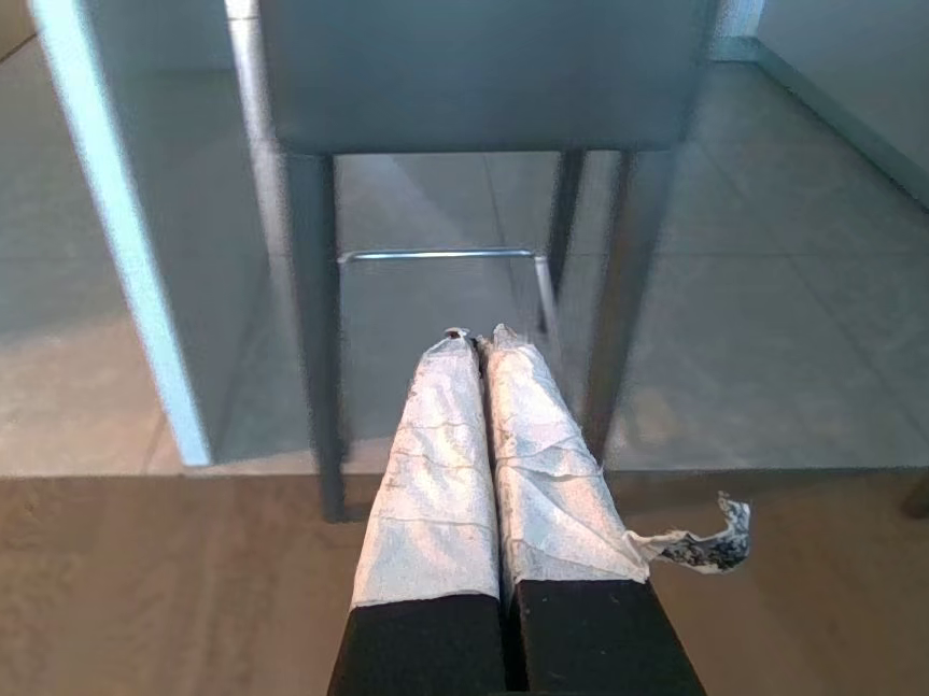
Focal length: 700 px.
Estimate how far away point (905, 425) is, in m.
1.119
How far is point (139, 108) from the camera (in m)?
0.761
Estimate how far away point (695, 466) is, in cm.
105.9
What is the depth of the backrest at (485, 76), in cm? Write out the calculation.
Actual size ≈ 36.0 cm
Edges: (266, 76), (699, 76)
Size in pixels = 699 - 266 = 433 px
Distance from the camera = focal length × actual size / size in pixels = 700 × 36.0 / 433 = 58.2 cm
